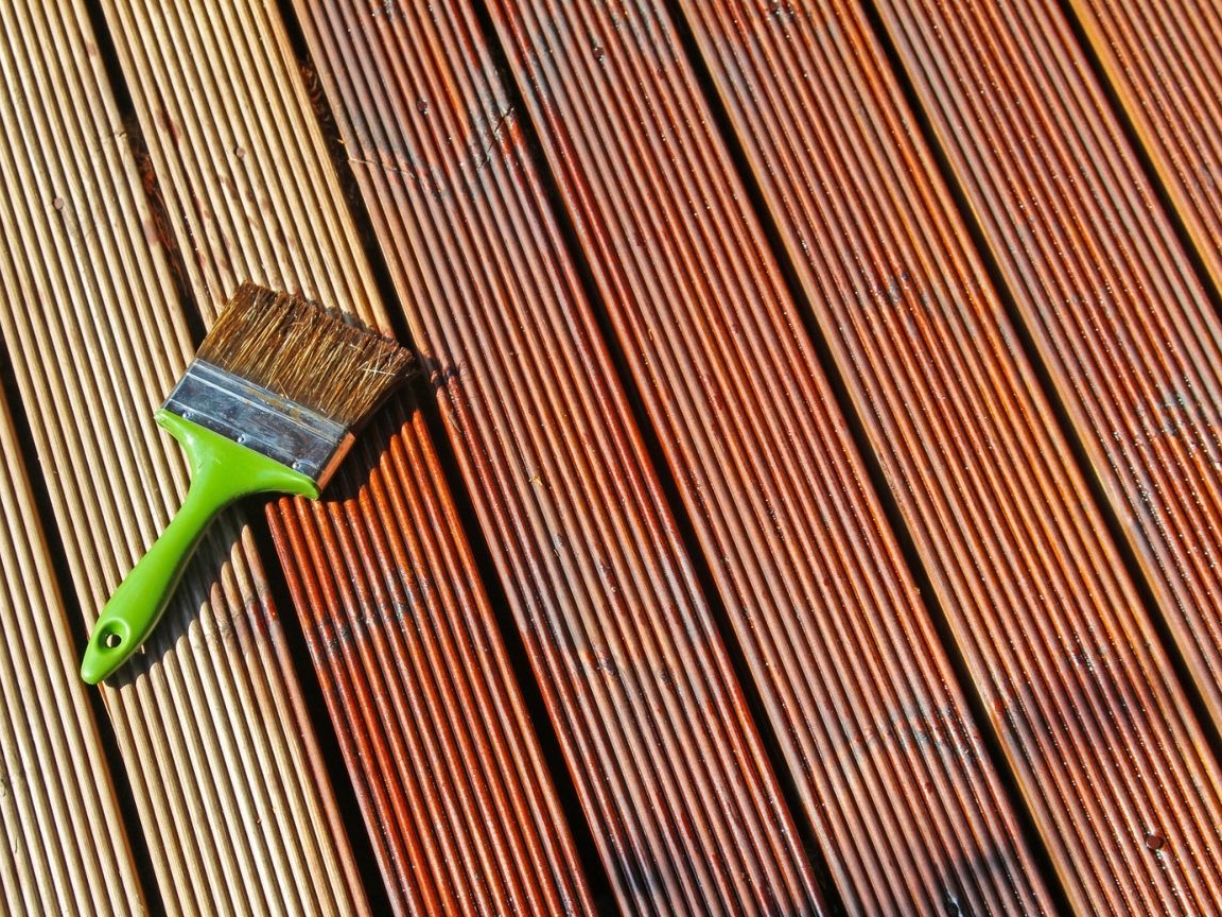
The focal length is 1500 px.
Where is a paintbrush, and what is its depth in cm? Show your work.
Position in the image: (250, 436)
Edges: (82, 678), (336, 318)
Apparent span = √((336 − 82)² + (678 − 318)²) = 441 px
True span ≈ 24.2 cm
Distance = focal length × true span ÷ apparent span = 1500 × 24.2 ÷ 441 = 82.3 cm
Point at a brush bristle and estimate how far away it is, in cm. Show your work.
Position in the image: (306, 353)
Edges: (215, 322), (395, 385)
Apparent span = √((395 − 215)² + (385 − 322)²) = 191 px
True span ≈ 10.6 cm
Distance = focal length × true span ÷ apparent span = 1500 × 10.6 ÷ 191 = 83.2 cm
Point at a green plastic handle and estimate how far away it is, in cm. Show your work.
Position in the image: (180, 536)
Edges: (82, 679), (244, 448)
Apparent span = √((244 − 82)² + (679 − 448)²) = 282 px
True span ≈ 15.4 cm
Distance = focal length × true span ÷ apparent span = 1500 × 15.4 ÷ 282 = 81.9 cm
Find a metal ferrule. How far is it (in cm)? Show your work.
Position in the image: (260, 420)
Edges: (177, 384), (344, 455)
Apparent span = √((344 − 177)² + (455 − 384)²) = 181 px
True span ≈ 9.9 cm
Distance = focal length × true span ÷ apparent span = 1500 × 9.9 ÷ 181 = 82.0 cm
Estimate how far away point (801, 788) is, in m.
0.808
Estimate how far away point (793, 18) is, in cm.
90.8
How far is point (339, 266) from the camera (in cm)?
86.7
